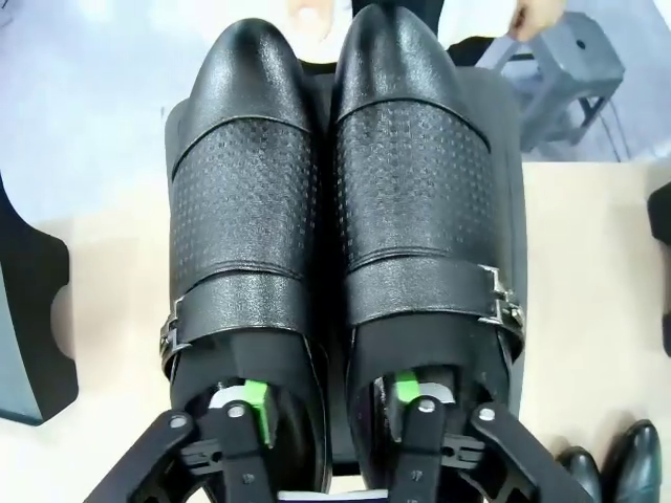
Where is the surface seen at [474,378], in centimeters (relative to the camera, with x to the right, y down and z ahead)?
(4.4, 3.8, 11.1)

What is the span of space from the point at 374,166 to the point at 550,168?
248 mm

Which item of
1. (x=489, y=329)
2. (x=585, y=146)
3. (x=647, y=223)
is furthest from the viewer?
(x=585, y=146)

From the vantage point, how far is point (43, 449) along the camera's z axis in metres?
0.30

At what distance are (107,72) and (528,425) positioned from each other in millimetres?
1540

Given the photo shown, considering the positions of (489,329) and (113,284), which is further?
(113,284)

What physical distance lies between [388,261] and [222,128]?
0.09 m

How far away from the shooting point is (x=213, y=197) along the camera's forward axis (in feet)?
0.48

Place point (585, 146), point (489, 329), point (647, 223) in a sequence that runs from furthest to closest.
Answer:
point (585, 146), point (647, 223), point (489, 329)

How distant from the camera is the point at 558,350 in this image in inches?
11.13

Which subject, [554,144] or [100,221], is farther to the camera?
[554,144]

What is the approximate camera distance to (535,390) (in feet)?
0.92

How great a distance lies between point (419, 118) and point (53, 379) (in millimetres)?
370

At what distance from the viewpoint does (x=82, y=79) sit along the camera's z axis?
1.12 m

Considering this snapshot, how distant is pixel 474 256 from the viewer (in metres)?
0.14

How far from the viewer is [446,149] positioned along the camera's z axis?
145 millimetres

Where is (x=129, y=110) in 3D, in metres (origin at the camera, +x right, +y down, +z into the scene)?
(-0.676, -0.483, 1.062)

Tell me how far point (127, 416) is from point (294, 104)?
0.32 m

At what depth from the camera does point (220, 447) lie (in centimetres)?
8.3

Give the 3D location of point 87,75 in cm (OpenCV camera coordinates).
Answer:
(-94.3, -69.2, 111.5)

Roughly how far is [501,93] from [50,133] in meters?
1.52

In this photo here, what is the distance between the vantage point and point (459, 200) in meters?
0.14

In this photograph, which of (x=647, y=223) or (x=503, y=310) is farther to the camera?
(x=647, y=223)
